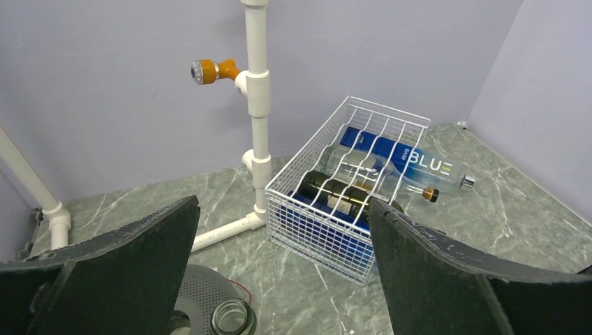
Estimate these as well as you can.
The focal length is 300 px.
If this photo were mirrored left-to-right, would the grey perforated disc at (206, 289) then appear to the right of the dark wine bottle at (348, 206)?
yes
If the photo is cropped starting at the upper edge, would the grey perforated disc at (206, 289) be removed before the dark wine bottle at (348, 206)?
no
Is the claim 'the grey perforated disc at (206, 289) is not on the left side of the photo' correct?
no
